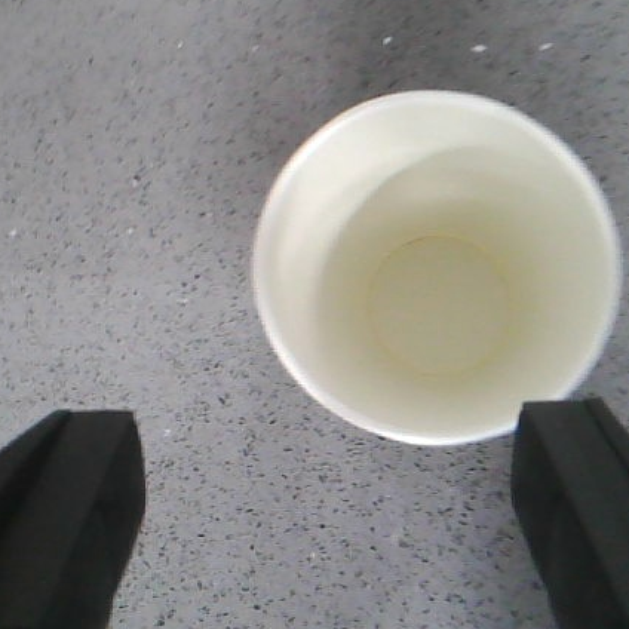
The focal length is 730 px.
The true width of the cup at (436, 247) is 0.090 m.
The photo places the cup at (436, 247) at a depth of 0.285 m.
